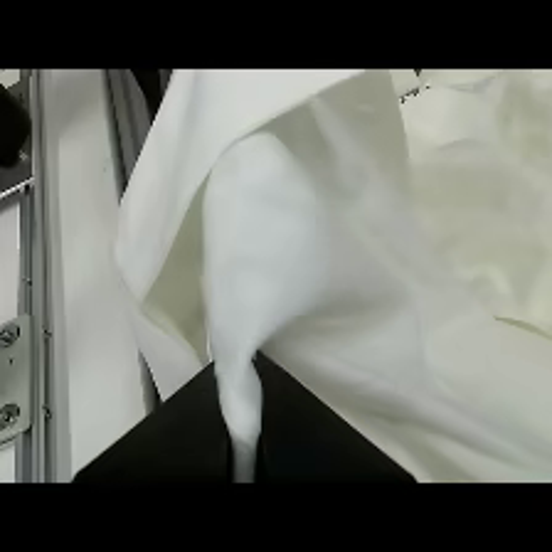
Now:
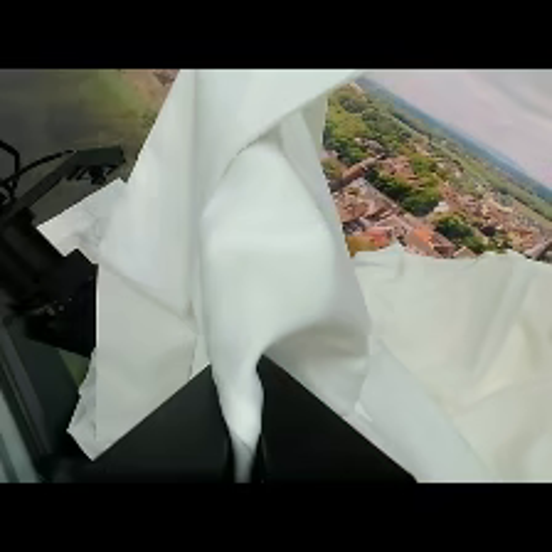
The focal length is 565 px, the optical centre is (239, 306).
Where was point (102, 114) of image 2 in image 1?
out of view
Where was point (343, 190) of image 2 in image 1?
out of view
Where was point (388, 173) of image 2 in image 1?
out of view
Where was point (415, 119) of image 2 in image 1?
out of view
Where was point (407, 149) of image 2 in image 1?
out of view
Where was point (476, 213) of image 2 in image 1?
out of view
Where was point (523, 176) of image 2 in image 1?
out of view
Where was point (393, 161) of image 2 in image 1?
out of view
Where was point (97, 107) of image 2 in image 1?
out of view
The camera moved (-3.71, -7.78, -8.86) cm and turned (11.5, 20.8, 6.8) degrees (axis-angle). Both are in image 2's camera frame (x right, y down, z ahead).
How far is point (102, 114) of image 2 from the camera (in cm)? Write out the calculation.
In image 1: out of view, so can't triangulate
Estimated depth ≈ 85.4 cm
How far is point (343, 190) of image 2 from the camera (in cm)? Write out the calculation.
In image 1: out of view, so can't triangulate
Estimated depth ≈ 73.1 cm
